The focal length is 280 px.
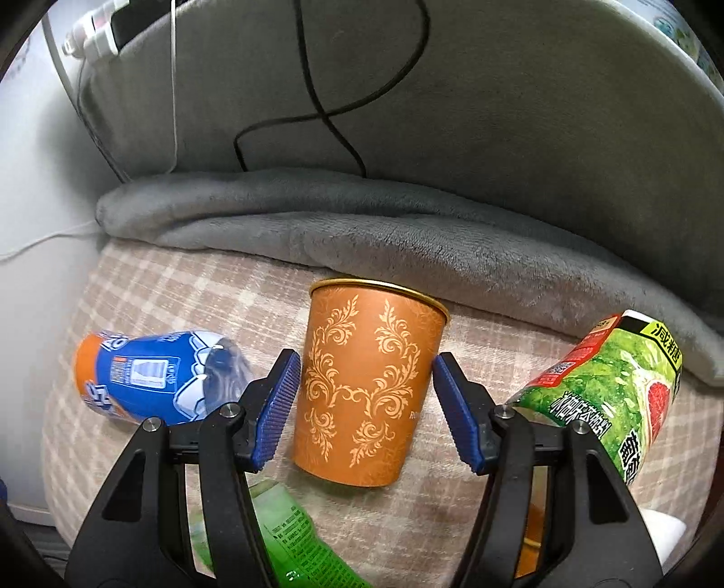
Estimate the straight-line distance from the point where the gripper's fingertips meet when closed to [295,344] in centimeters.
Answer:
6.3

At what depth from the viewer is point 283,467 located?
135 mm

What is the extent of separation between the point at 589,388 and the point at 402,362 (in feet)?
0.26

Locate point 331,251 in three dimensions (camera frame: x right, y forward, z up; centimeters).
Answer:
(-2.0, 17.2, 2.2)

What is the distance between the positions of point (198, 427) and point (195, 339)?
66 millimetres

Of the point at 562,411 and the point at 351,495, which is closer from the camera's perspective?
the point at 562,411

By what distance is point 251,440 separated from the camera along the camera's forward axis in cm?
6.4

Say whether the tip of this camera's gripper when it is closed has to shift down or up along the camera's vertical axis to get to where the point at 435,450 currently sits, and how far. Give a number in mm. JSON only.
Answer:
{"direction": "down", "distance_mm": 58}

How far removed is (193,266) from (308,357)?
162 mm

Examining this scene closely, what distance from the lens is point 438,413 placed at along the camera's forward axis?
14.6cm

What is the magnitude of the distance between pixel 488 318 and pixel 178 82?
0.28m

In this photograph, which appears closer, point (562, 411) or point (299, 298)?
point (562, 411)

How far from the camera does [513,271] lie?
0.461 ft

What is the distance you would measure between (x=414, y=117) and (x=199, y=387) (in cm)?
16.6

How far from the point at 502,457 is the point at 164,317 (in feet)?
0.79

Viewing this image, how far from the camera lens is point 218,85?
0.13 m

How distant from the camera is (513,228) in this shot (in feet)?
0.47

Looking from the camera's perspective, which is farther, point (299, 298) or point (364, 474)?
point (299, 298)

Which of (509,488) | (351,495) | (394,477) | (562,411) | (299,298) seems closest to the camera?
(509,488)

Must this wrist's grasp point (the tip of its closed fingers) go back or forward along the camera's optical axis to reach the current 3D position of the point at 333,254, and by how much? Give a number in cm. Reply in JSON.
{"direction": "forward", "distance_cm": 4.4}

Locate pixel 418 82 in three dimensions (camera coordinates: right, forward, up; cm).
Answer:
(2.6, 10.4, 9.6)

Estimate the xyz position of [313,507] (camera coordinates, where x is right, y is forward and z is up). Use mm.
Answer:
(-29, 122, -129)

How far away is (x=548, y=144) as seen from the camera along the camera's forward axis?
0.343ft

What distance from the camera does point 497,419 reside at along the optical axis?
0.228 ft

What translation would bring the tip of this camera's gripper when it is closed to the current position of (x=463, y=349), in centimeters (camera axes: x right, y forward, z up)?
(6.1, 3.4, -0.3)

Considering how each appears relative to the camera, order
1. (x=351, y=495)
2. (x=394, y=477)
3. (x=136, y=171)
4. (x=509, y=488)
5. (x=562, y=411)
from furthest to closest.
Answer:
(x=136, y=171) > (x=351, y=495) > (x=394, y=477) > (x=562, y=411) > (x=509, y=488)

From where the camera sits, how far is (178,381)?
100 mm
